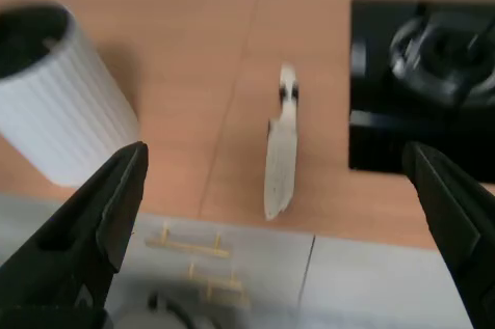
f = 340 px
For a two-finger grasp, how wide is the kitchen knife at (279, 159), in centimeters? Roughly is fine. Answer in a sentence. The kitchen knife at (279, 159) has a width of 4 cm.
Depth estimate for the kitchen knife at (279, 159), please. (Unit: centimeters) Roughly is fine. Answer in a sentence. The kitchen knife at (279, 159) lies at roughly 44 cm from the camera.
